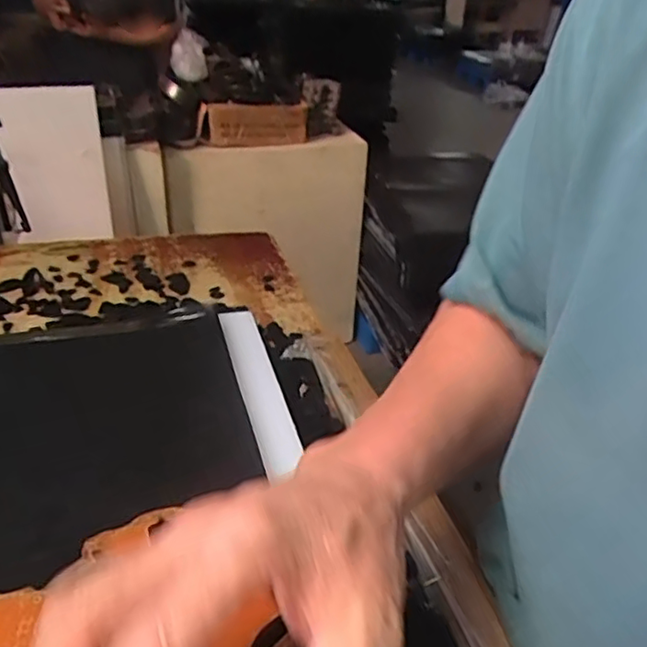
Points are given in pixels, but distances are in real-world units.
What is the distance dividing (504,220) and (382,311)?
1.50 metres

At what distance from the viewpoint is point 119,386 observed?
1.951 ft

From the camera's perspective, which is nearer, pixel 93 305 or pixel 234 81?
pixel 93 305

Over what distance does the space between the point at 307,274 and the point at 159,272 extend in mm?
1143

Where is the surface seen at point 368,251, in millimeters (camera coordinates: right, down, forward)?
(146, -231, 2025)

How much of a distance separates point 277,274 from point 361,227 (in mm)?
1253

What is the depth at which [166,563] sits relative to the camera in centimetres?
20.7

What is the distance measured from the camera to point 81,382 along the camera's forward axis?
1.888 ft

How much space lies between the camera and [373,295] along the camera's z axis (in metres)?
1.92

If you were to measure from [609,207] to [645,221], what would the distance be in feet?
0.09

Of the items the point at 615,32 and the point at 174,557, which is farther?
the point at 615,32

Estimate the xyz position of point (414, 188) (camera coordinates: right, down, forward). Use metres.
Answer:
(0.259, -0.385, 1.806)

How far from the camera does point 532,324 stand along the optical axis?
370 mm

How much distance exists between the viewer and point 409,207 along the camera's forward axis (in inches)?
68.80

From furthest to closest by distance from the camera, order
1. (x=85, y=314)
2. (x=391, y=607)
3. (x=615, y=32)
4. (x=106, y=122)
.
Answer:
(x=106, y=122), (x=85, y=314), (x=615, y=32), (x=391, y=607)

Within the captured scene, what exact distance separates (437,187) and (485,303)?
1.53 m

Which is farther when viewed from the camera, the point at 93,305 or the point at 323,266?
the point at 323,266

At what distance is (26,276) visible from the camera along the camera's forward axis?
27.08 inches

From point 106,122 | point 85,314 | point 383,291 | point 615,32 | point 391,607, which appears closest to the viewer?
point 391,607

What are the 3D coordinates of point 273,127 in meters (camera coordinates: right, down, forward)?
(-0.135, -0.530, 1.709)

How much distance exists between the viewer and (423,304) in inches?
66.79

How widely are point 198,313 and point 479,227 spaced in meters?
0.30

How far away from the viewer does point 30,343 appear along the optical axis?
550 mm
